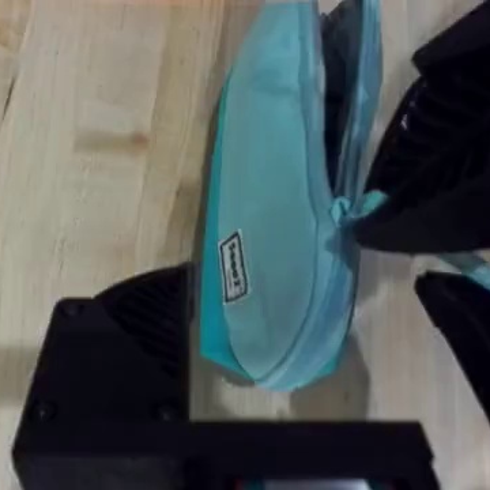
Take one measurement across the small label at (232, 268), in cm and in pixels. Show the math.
Real size: about 3.4 cm
Endpoints: (228, 238), (237, 300)
Size in the image = sqrt((237 - 228)^2 + (300 - 238)^2) = 63 px
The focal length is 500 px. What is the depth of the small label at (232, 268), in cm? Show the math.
Distance from the camera = focal length * real size / size in the image = 500 * 3.4 / 63 = 27.0 cm
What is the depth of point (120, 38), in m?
0.352
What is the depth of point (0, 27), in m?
0.336
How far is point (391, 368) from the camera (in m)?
0.314
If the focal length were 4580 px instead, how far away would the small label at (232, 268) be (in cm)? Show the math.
Distance from the camera = focal length * real size / size in the image = 4580 * 3.4 / 63 = 247.2 cm
